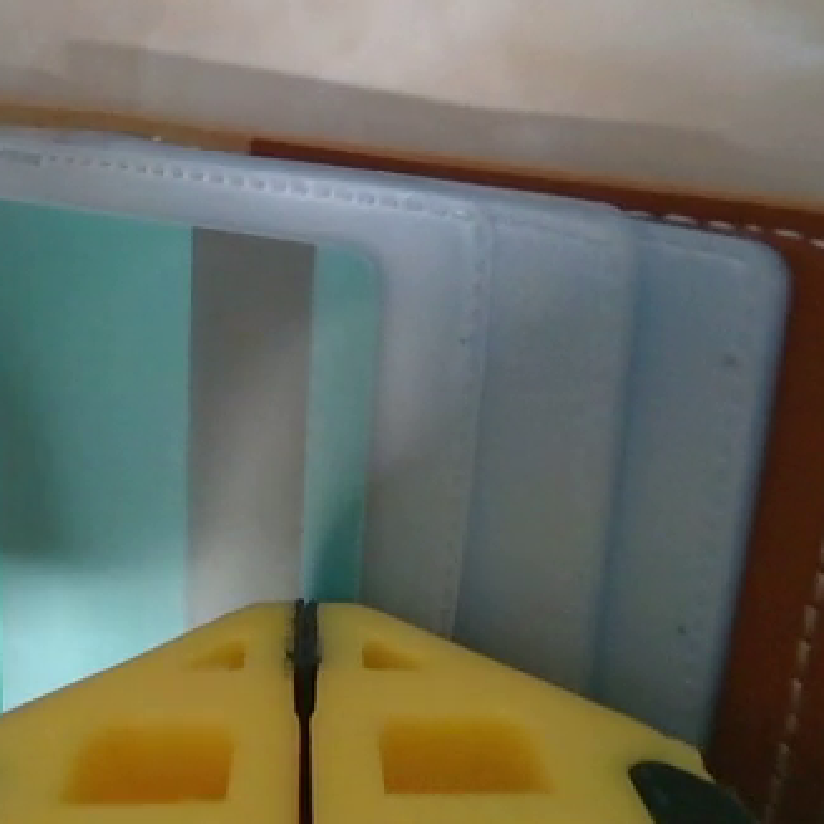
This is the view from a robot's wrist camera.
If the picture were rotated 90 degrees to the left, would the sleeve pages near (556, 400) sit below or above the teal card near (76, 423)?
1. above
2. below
1. above
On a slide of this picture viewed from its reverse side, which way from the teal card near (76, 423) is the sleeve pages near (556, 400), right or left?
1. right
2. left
2. left
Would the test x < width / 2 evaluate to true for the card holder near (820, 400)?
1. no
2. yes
1. no
